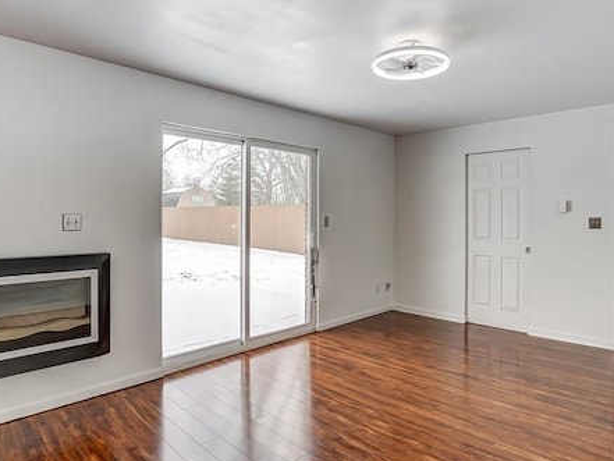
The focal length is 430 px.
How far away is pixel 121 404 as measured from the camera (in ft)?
10.4

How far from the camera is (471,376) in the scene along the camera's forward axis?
358cm

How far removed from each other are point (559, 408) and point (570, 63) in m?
2.55

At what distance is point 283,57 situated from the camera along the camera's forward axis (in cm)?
315

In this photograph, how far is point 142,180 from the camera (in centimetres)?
356

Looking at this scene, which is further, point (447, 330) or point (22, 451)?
point (447, 330)

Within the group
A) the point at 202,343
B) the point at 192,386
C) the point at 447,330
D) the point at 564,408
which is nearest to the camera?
the point at 564,408

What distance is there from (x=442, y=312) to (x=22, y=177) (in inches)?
191

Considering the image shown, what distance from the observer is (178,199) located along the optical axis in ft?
12.7

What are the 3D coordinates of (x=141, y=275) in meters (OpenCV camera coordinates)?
(-1.35, 0.36, 3.57)

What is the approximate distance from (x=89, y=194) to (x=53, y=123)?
0.54 meters

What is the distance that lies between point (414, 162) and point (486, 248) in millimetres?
1551

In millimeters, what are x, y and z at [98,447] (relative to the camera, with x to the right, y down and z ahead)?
(-1224, 1278, 2573)

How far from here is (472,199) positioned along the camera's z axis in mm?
5406

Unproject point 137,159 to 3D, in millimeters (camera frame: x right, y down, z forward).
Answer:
(-1373, -578, 3530)

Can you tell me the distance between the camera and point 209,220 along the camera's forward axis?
4.09 metres

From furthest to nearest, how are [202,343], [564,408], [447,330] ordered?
[447,330]
[202,343]
[564,408]

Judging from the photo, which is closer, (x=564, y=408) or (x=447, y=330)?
(x=564, y=408)

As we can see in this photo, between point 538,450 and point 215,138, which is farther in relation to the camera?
point 215,138

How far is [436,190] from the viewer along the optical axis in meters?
5.70

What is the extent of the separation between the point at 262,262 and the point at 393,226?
2420 millimetres

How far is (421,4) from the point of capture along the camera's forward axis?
233 cm

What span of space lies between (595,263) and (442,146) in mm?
2295
